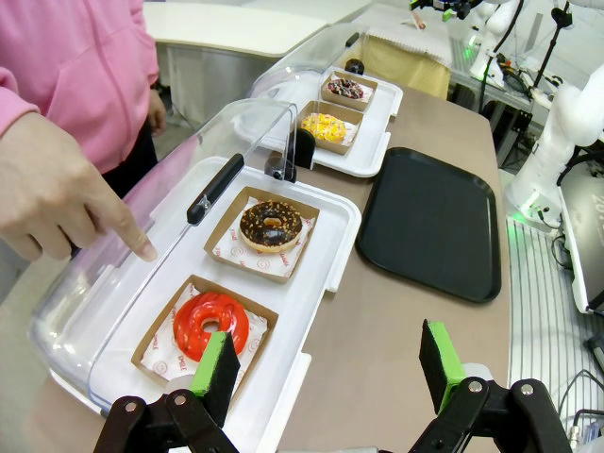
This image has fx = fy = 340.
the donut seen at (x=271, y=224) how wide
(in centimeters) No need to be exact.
I'd estimate 9 cm.
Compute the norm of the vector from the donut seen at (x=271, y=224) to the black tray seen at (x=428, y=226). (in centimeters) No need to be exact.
About 29 cm apart.
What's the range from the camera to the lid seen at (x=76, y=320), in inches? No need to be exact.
Maybe 10 in.
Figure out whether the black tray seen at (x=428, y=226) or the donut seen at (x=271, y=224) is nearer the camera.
That would be the donut.
